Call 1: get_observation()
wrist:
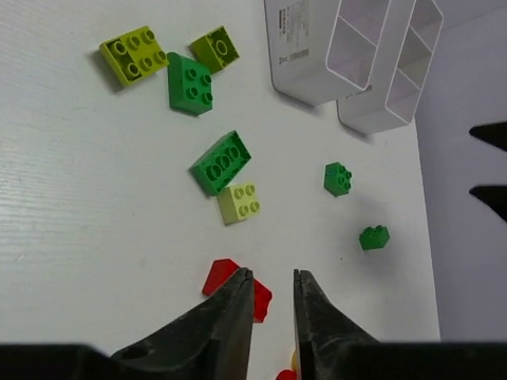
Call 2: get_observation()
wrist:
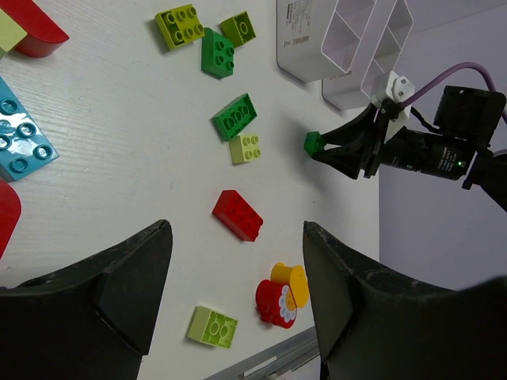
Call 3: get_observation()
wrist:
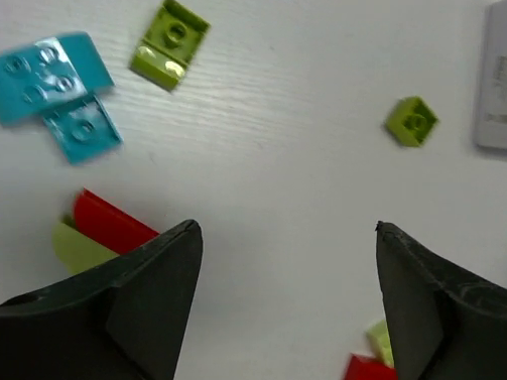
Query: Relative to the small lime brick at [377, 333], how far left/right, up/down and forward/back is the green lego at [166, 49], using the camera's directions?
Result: 15.3 cm to the left, then 22.0 cm up, then 11.0 cm back
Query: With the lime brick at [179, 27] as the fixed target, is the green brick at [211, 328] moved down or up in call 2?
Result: Up
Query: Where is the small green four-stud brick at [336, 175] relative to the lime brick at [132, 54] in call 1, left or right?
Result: Right
